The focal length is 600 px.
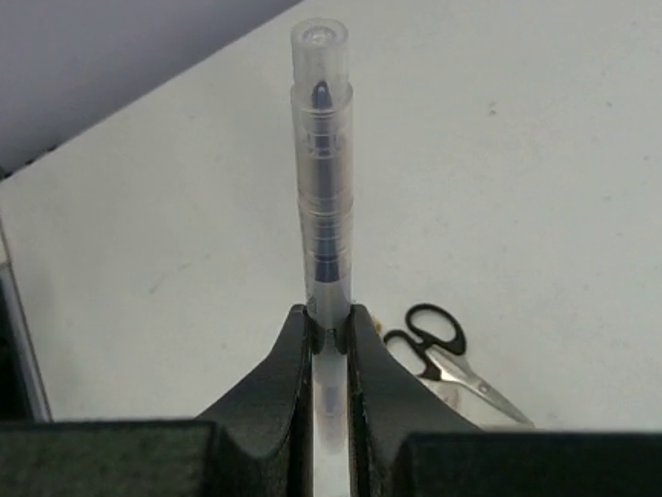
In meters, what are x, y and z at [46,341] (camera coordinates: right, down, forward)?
(-0.249, 0.082, 0.529)

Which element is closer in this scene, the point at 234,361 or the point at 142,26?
the point at 234,361

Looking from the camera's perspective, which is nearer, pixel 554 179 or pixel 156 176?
pixel 554 179

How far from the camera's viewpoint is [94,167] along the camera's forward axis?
0.645m

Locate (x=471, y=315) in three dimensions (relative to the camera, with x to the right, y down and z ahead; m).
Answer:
(0.103, 0.049, 0.439)

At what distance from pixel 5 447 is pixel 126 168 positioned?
2.084 feet

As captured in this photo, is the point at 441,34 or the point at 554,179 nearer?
the point at 554,179

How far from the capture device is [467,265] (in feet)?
1.518

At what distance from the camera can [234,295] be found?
1.650 feet

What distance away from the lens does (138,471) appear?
0.033 metres

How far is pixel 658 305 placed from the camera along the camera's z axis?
407 millimetres

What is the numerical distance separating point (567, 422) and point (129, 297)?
1.206 feet

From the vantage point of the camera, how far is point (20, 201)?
64.8cm

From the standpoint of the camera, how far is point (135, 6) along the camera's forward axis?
67.6cm

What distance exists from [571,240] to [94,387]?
1.290ft

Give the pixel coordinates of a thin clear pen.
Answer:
[324,164]

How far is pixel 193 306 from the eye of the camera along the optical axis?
508 mm

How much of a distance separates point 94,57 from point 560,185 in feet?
1.748
